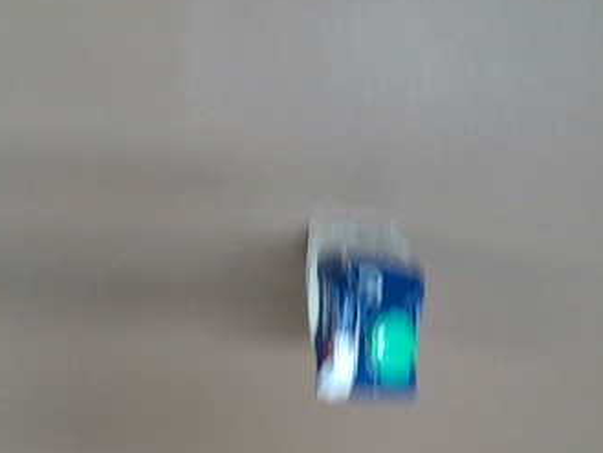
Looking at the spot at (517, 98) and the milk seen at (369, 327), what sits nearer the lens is the milk seen at (369, 327).
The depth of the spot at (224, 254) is 24.8 inches.
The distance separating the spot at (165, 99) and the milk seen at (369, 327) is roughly 11.2 inches.
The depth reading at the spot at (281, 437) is 26.0 inches.
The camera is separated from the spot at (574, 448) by 26.3 inches.
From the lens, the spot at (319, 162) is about 24.3 inches away.
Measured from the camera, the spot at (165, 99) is 23.9 inches away.
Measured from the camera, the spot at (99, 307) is 25.0 inches away.
